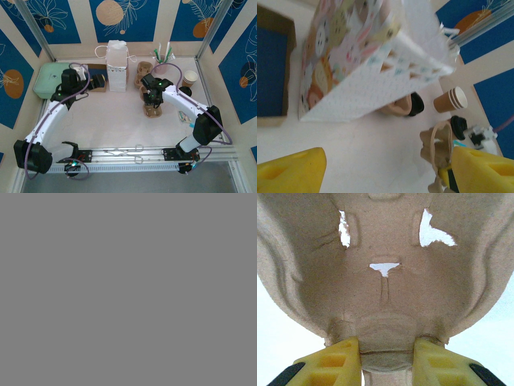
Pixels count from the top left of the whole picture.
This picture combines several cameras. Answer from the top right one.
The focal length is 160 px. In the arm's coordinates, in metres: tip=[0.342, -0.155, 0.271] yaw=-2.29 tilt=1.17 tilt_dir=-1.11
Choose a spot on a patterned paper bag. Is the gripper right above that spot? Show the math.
Patterned paper bag: at (357, 68)
Where the gripper would land: (284, 181)
Offset right in the picture ≈ 0.001 m
Offset up in the picture ≈ 0.104 m
Picture right, in the arm's axes = (cos(yaw), sin(yaw)) = (cos(-2.29), sin(-2.29)) = (-0.659, -0.752)
Picture up, in the arm's axes = (-sin(yaw), cos(yaw)) = (0.752, -0.659)
Move = offset right × picture right + offset up × picture up = 0.001 × (-0.659, -0.752) + 0.104 × (0.752, -0.659) = (0.078, -0.069) m
New position = tip + move = (0.342, -0.155) + (0.078, -0.069) = (0.420, -0.224) m
Distance to move = √(0.078² + (-0.069)²) = 0.104 m
Lined up (within 0.02 m)? 0.104 ≥ 0.02, so no
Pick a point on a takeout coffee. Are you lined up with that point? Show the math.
Takeout coffee: at (407, 106)
Where the gripper would land: (284, 181)
Offset right in the picture ≈ 0.236 m
Offset up in the picture ≈ 0.193 m
Picture right, in the arm's axes = (cos(yaw), sin(yaw)) = (cos(-2.29), sin(-2.29)) = (-0.659, -0.752)
Picture up, in the arm's axes = (-sin(yaw), cos(yaw)) = (0.752, -0.659)
Move = offset right × picture right + offset up × picture up = 0.236 × (-0.659, -0.752) + 0.193 × (0.752, -0.659) = (-0.010, -0.305) m
New position = tip + move = (0.342, -0.155) + (-0.010, -0.305) = (0.332, -0.460) m
Distance to move = √((-0.010)² + (-0.305)²) = 0.305 m
Lined up (within 0.02 m)? 0.305 ≥ 0.02, so no
